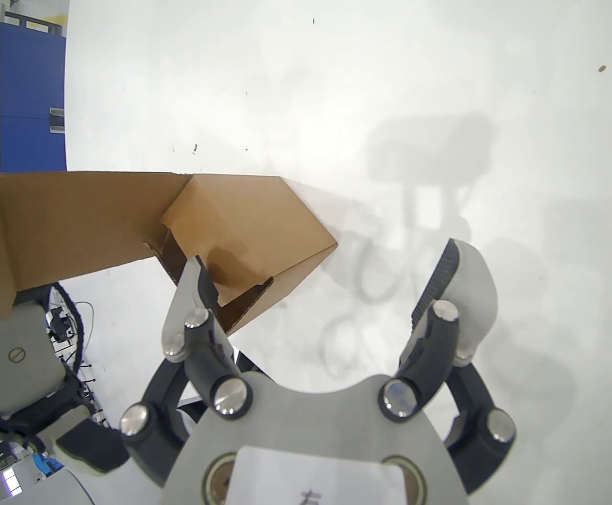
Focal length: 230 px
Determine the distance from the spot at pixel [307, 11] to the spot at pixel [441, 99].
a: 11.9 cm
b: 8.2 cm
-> a: 11.9 cm
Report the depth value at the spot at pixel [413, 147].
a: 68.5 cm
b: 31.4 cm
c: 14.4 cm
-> c: 14.4 cm
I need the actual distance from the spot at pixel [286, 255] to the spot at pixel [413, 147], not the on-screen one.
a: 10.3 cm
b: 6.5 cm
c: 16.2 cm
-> a: 10.3 cm
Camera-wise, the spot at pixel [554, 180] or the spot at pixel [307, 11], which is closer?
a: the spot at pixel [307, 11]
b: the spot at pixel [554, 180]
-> b: the spot at pixel [554, 180]
